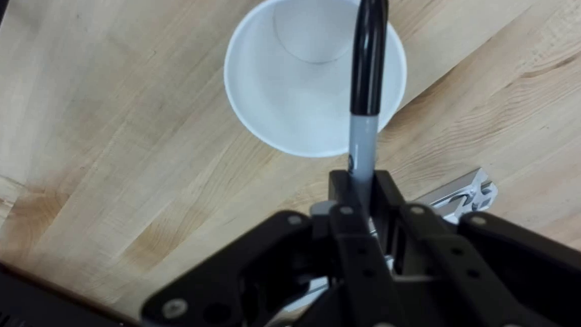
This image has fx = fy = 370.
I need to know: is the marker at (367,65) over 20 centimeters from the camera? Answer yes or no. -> No.
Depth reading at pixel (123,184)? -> Approximately 38.7 centimeters.
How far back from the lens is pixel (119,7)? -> Approximately 27.2 centimeters.
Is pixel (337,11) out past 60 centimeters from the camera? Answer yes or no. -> No.
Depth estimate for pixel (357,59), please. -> Approximately 14.6 centimeters.
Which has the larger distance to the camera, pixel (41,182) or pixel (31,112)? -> Pixel (41,182).
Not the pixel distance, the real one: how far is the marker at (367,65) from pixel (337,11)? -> Approximately 13.6 centimeters.
